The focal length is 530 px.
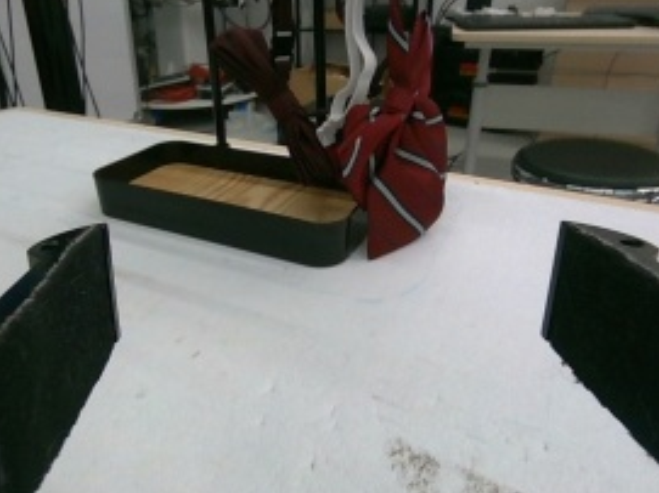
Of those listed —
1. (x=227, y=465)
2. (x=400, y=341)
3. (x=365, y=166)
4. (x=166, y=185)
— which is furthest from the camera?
(x=166, y=185)

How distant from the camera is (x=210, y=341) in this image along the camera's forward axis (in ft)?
0.831

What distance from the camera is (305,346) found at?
254 mm

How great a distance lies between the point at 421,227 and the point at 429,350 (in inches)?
4.23

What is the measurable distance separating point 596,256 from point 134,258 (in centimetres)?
28.2

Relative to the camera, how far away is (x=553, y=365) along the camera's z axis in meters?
0.248

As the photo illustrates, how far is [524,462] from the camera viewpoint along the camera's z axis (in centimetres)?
20.1

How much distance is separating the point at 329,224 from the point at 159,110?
2.890 metres

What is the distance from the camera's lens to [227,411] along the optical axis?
0.215 metres

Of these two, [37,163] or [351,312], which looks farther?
[37,163]

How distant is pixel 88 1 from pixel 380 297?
250.4 cm

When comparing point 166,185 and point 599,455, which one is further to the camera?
point 166,185

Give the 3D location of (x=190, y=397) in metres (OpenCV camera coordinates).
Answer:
(-0.059, 0.064, 0.221)

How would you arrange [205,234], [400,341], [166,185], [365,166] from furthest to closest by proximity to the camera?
[166,185], [205,234], [365,166], [400,341]

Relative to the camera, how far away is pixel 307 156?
38.6 centimetres

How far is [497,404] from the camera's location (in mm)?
226

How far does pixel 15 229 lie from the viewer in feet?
1.157

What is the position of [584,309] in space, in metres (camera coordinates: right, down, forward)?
(0.044, 0.011, 0.096)

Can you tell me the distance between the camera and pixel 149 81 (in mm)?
2941

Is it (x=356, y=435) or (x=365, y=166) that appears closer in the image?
(x=356, y=435)

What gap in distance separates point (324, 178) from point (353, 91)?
85 mm

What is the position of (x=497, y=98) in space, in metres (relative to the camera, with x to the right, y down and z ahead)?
(0.551, -0.494, 1.803)

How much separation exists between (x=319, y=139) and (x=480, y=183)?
0.149 meters
